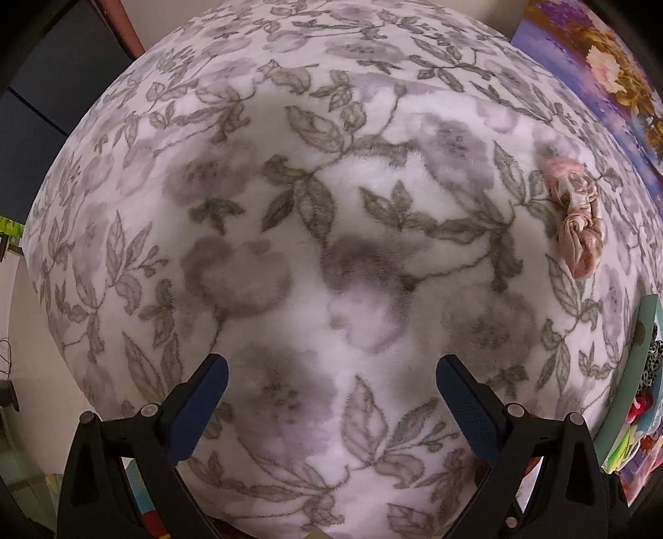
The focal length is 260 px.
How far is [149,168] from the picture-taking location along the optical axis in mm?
150

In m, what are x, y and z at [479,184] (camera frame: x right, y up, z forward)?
(0.100, 0.067, 0.140)

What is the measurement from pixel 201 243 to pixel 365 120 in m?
0.135

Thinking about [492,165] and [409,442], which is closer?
[409,442]

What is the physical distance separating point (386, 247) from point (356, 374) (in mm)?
70

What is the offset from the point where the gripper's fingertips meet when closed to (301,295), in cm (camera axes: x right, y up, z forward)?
(-1.5, 2.9, 0.3)

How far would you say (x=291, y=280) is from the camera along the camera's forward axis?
0.442 ft

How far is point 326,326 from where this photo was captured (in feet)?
0.431

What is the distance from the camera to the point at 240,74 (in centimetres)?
15.5

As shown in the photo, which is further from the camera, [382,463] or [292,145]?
[292,145]

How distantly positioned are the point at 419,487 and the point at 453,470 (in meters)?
0.024

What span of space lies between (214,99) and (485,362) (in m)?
0.278

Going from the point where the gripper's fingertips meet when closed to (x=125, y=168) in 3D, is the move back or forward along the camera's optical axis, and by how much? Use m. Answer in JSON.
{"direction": "forward", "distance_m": 0.021}

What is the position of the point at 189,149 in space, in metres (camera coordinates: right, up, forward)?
(-0.105, 0.101, 0.149)

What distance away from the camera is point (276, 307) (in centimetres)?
13.3

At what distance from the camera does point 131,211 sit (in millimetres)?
145

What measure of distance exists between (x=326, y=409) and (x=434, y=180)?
0.149 m

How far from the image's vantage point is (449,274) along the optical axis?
133 mm

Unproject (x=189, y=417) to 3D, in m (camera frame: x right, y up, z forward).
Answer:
(-0.049, -0.046, 0.071)

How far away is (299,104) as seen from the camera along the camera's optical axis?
0.496 ft

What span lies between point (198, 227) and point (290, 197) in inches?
2.41

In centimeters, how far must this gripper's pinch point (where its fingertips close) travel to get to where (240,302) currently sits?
5.5

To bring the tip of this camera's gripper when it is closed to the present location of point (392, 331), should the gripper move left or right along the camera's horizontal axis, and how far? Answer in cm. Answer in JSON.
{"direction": "right", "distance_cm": 3.3}

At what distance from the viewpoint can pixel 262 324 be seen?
0.434 feet
